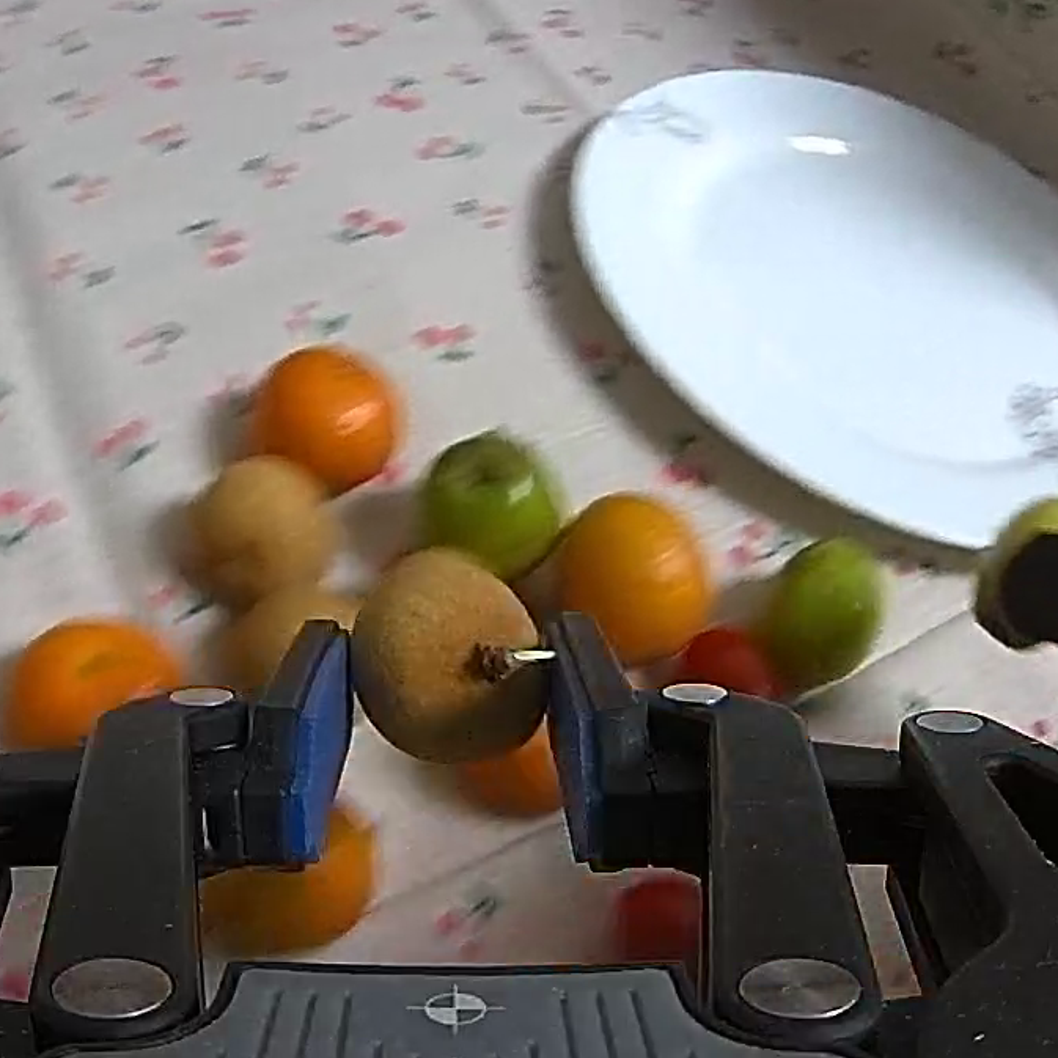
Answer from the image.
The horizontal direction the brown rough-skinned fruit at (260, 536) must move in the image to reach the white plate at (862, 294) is right.
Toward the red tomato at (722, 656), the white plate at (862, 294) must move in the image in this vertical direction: down.
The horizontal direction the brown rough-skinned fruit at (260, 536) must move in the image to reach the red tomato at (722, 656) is right.
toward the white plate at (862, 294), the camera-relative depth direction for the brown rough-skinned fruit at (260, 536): farther
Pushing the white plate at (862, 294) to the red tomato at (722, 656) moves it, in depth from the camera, closer
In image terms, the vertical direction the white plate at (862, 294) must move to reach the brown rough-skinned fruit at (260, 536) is down.
